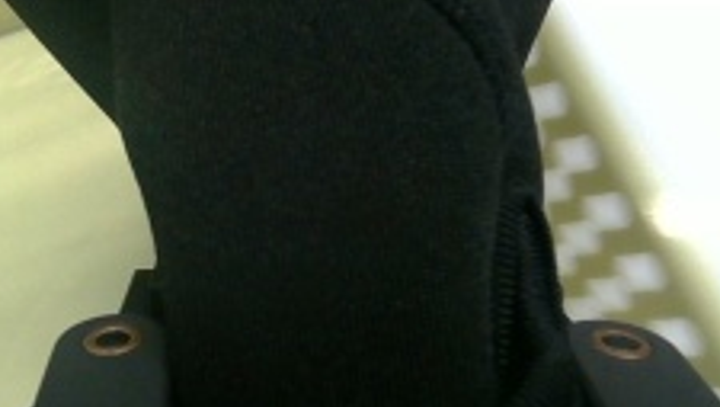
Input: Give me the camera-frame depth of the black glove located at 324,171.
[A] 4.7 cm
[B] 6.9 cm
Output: [B] 6.9 cm
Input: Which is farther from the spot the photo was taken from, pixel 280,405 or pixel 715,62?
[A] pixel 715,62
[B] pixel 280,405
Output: [A] pixel 715,62
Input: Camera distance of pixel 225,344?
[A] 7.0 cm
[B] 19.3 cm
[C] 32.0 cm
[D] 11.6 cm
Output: [A] 7.0 cm
